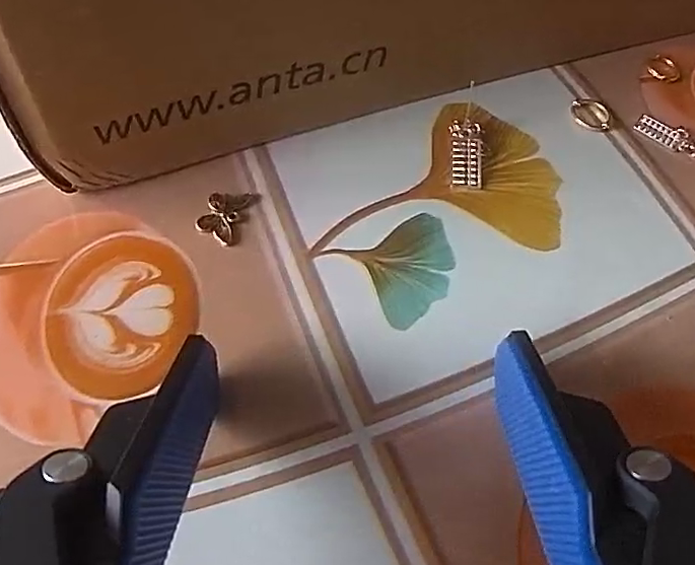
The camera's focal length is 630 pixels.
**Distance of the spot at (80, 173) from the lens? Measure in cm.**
14.9 cm.

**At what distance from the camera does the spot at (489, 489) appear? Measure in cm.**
11.8 cm.

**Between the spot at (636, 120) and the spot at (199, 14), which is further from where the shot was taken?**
The spot at (636, 120).

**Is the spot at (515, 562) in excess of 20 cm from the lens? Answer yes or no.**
No.

